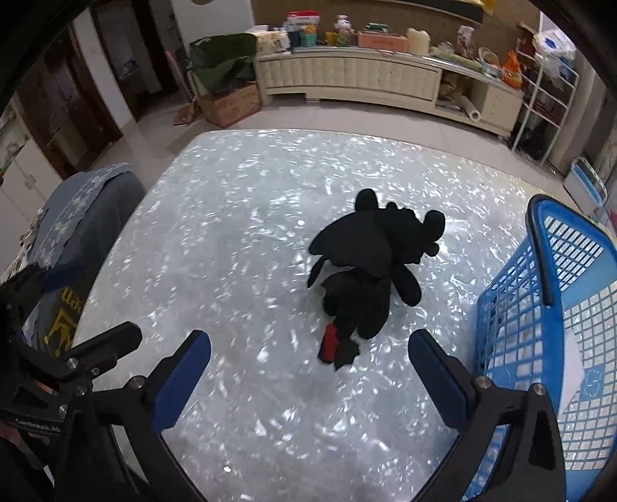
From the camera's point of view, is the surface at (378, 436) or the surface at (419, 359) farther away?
the surface at (378, 436)

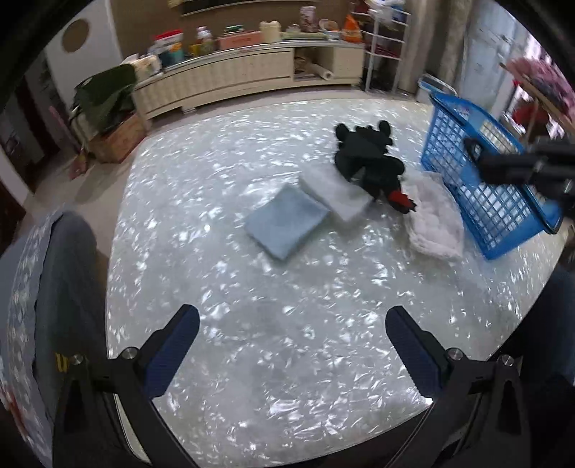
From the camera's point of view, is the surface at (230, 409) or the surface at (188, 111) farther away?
the surface at (188, 111)

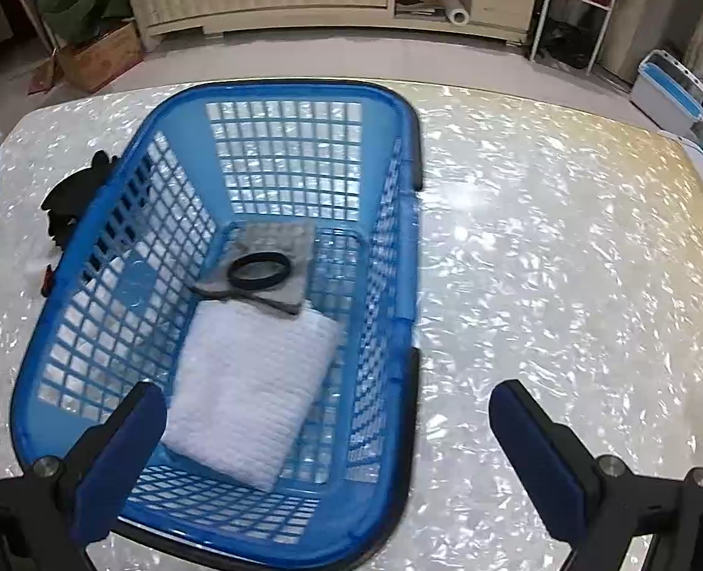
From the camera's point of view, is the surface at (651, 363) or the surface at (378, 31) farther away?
the surface at (378, 31)

